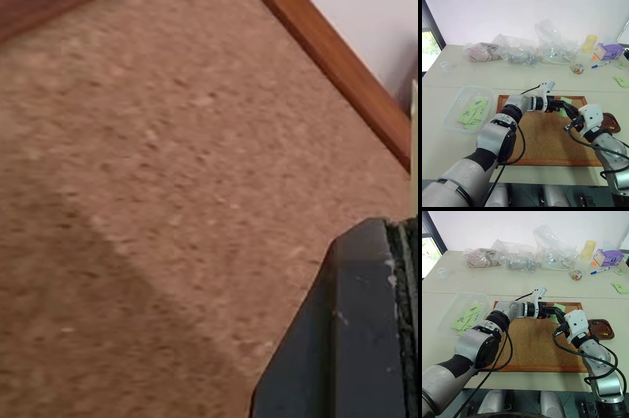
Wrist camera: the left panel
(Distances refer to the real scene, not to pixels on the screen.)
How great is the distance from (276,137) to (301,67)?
3.2 cm

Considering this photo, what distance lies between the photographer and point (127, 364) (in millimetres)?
129

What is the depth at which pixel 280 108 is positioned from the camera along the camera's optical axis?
18.8 cm

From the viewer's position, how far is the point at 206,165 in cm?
16.2

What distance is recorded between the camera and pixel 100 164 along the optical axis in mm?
146

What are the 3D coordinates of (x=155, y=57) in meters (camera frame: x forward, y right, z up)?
(0.168, -0.012, 0.036)

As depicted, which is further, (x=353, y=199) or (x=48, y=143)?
(x=353, y=199)

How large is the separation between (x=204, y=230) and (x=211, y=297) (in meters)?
0.01

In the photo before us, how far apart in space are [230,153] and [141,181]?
2.8 cm

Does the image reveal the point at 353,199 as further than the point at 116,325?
Yes

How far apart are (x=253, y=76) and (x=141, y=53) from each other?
0.04 m

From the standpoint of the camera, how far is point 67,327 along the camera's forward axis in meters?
0.13

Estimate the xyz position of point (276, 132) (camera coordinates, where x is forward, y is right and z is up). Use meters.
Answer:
(0.182, 0.018, 0.020)

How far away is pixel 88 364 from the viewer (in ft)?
0.41

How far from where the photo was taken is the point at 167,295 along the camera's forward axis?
141 mm

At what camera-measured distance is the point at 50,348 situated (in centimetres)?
12.3

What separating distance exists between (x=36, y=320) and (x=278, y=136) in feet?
0.28

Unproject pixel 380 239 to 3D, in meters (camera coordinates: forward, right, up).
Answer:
(0.078, 0.020, -0.004)

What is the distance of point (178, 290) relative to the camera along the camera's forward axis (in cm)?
14.3

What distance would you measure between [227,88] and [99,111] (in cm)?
4.0
